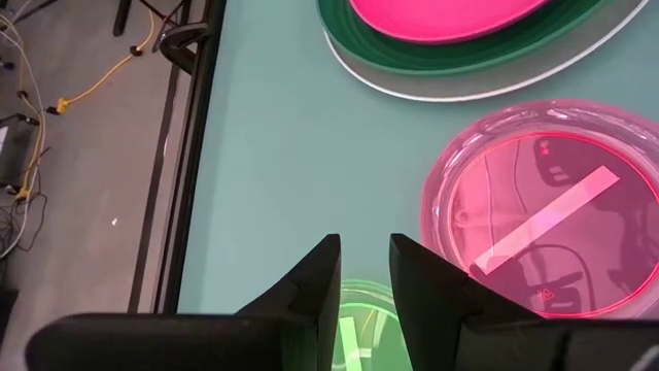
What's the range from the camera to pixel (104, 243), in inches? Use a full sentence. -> The distance between the lens and pixel (104, 243) is 71.1 in.
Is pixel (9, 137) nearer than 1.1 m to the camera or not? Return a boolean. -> false
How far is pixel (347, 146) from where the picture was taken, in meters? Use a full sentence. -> From the viewpoint of this photo, pixel (347, 146) is 0.293 m away.
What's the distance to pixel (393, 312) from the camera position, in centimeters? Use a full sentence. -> The estimated depth of pixel (393, 312) from the camera is 24.0 cm.
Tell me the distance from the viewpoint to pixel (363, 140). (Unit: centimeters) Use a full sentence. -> Pixel (363, 140) sits 28.7 cm from the camera.
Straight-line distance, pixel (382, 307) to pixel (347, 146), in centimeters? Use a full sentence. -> Going straight from pixel (382, 307) to pixel (347, 146) covers 13.5 cm.
